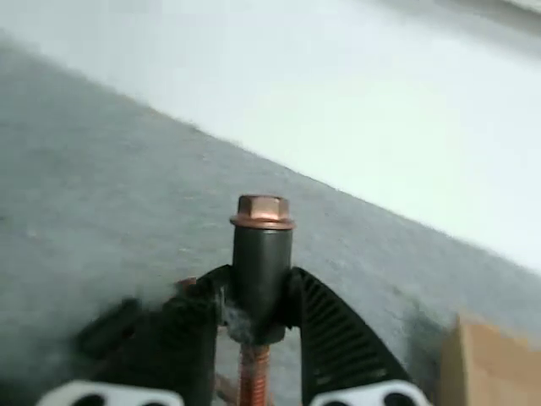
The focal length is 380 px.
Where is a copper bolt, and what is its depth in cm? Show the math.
Position in the image: (264, 211)
Opposite edges: (237, 210), (288, 213)
Size in pixels = sqrt((288 - 237)**2 + (213 - 210)**2) = 51 px
True size ~ 1.6 cm
Depth = focal length * true size / size in pixels = 380 * 1.6 / 51 = 11.9 cm
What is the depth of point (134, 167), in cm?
37.9
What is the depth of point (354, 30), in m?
0.412
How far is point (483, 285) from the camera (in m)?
0.401
